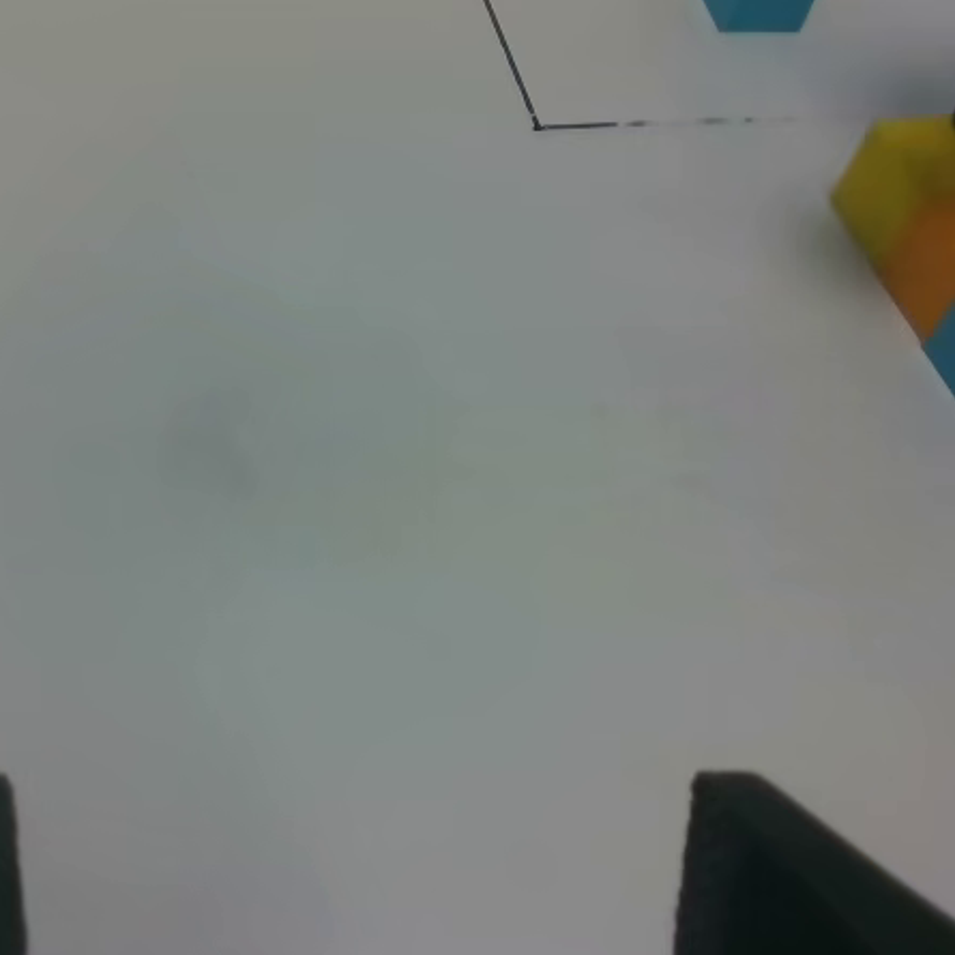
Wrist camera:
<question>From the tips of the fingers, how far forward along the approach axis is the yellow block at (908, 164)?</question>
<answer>15.0 inches</answer>
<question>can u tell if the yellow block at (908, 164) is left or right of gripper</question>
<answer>right</answer>
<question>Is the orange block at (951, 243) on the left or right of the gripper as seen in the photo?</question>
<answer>right</answer>
